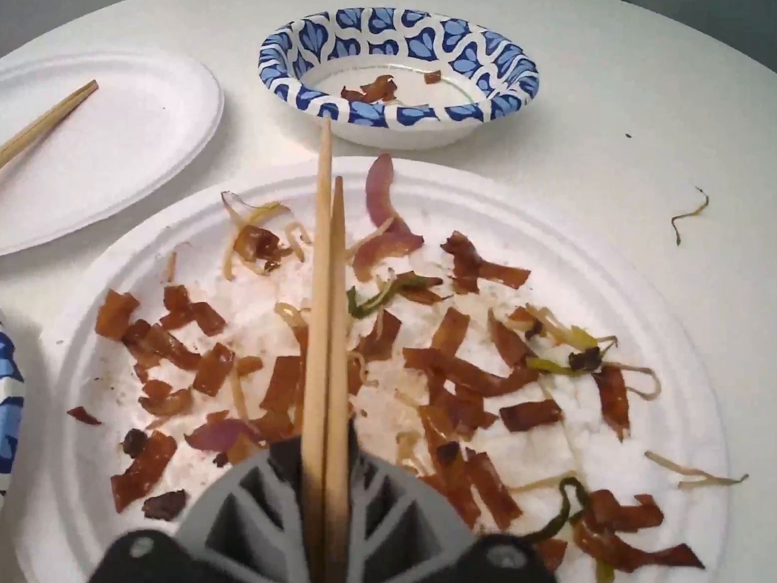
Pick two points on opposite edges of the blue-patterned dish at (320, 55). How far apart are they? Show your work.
Physical span: about 16.8 cm
Edges: (258, 64), (536, 93)
Span in the image = sqrt((536 - 258)^2 + (93 - 64)^2) = 280 px
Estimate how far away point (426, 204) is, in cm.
24.9
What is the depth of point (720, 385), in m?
0.191
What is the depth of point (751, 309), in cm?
21.9
